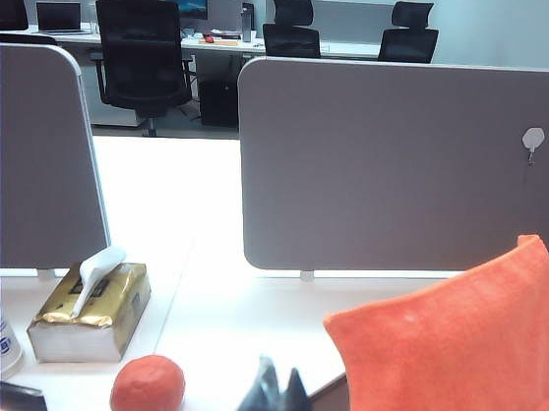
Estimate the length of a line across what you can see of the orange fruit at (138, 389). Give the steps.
True span ≈ 6.7 cm
Endpoints: (114, 384), (181, 400)
Span in the image = √((181 - 114)² + (400 - 384)²) = 69 px
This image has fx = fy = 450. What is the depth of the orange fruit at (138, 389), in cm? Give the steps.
Depth = focal length · true span / span in the image = 450 · 6.7 / 69 = 43.7 cm
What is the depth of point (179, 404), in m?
0.47
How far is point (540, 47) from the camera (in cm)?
262.4
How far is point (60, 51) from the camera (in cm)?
54.7
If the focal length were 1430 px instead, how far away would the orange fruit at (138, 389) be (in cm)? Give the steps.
Depth = focal length · true span / span in the image = 1430 · 6.7 / 69 = 138.9 cm
